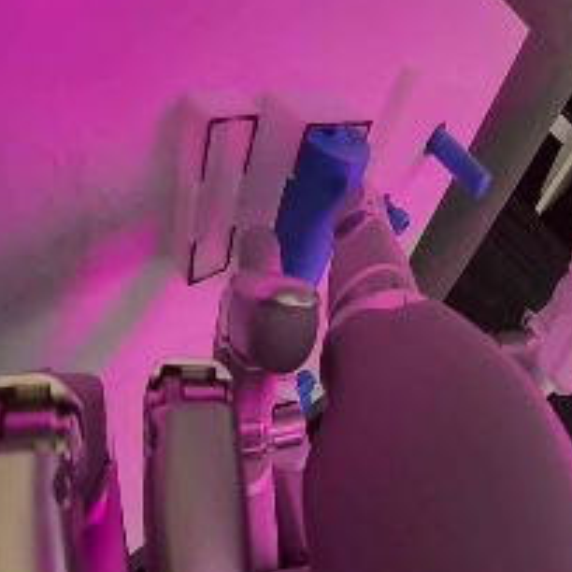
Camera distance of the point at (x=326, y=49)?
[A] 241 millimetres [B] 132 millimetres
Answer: [B] 132 millimetres
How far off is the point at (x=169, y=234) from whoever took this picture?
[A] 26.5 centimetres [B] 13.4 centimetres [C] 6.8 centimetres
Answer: [B] 13.4 centimetres
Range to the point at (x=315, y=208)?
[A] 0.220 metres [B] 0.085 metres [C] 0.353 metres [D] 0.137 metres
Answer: [D] 0.137 metres
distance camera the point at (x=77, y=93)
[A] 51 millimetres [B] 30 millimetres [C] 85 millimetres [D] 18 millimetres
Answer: [C] 85 millimetres
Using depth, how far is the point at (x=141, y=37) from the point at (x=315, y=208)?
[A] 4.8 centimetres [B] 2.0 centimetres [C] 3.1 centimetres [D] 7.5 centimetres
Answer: [D] 7.5 centimetres
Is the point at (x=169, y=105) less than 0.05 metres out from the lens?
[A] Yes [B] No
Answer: [B] No
